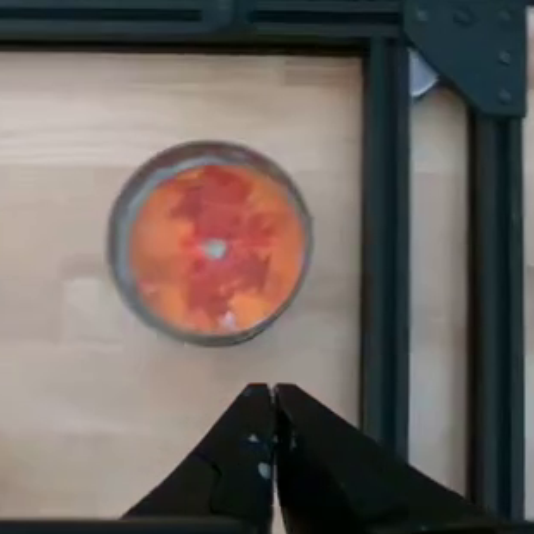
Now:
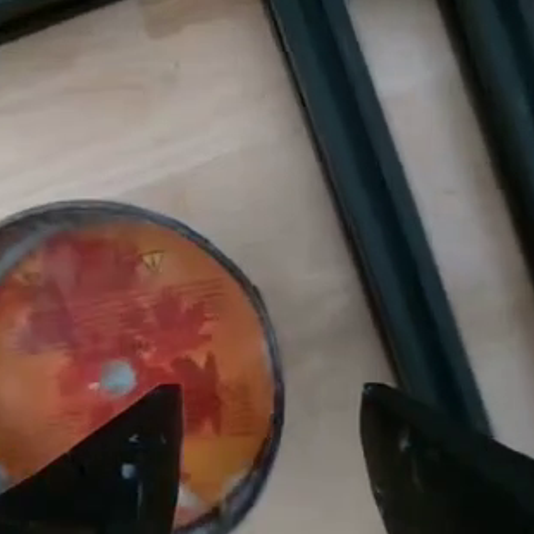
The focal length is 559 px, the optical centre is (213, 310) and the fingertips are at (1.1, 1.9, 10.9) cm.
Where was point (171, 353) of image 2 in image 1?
[248, 246]
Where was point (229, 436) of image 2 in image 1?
[263, 300]
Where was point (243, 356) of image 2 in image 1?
[286, 261]
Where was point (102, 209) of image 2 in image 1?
[253, 155]
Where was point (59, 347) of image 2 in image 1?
[189, 221]
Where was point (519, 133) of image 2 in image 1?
[484, 220]
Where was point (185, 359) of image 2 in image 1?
[255, 251]
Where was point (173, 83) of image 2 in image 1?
[286, 115]
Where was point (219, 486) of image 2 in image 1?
[248, 323]
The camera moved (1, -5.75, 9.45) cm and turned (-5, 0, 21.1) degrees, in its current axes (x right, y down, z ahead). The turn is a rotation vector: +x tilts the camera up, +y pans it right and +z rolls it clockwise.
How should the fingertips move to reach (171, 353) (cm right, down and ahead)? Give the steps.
Same point in image 1: (248, 246)
Lens distortion: small
Without the rotation = (248, 246) rotated by (5, 0, -21.1) degrees = (214, 189)
Shift in y = 189 - 353 = -164 px
Pixels from centre = 189 - 310 = -121 px
Depth = (focal length * move down - pixels from centre * move ahead) / shift = (559 * (-5.75) - (-121) * 9.45) / (-164) = (-3214.25 - (-1143.45)) / (-164) = -2070.8 / (-164) = 12.6 cm
Right of the camera = (x - centre x) * depth / focal length = (171 - 213) * 12.6 / 559 = -0.9 cm
Down from the camera = (y - centre y) * depth / focal length = (353 - 310) * 12.6 / 559 = 1.0 cm
Offset = (right, down, depth) - fingertips = (-0.9, 1.0, 12.6) - (1.1, 1.9, 10.9) = (-2.0, -0.9, 1.7) cm
Between the fingers? no
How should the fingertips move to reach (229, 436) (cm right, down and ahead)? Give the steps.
Same point in image 1: (263, 300)
Lens distortion: small
Without the rotation = (263, 300) rotated by (5, 0, -21.1) degrees = (247, 235)
Shift in y = 235 - 436 = -201 px
Pixels from centre = 235 - 310 = -75 px
Depth = (focal length * move down - pixels from centre * move ahead) / shift = (559 * (-5.75) - (-75) * 9.45) / (-201) = (-3214.25 - (-708.75)) / (-201) = -2505.5 / (-201) = 12.5 cm
Right of the camera = (x - centre x) * depth / focal length = (229 - 213) * 12.5 / 559 = 0.4 cm
Down from the camera = (y - centre y) * depth / focal length = (436 - 310) * 12.5 / 559 = 2.8 cm
Offset = (right, down, depth) - fingertips = (0.4, 2.8, 12.5) - (1.1, 1.9, 10.9) = (-0.7, 0.9, 1.6) cm
Between the fingers? maybe
